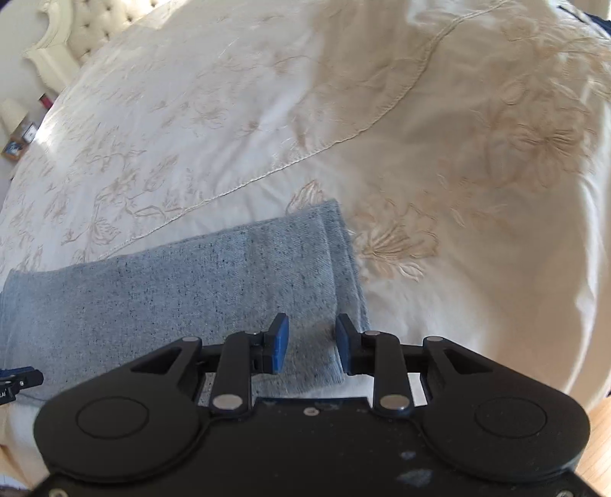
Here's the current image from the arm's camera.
**Report the depth value at point x=380, y=380. (in m)**
0.065 m

**Report the depth value at point x=224, y=66. (in m)**
0.416 m

**Report the depth value at point x=330, y=297. (in m)**
0.204 m

